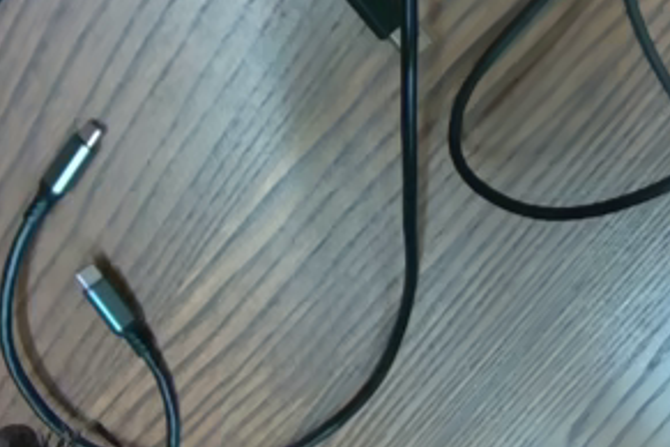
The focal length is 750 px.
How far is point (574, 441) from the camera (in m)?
0.32
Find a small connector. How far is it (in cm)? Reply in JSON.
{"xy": [77, 153], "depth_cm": 27.3}
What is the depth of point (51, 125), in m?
0.28
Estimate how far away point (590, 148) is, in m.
0.29
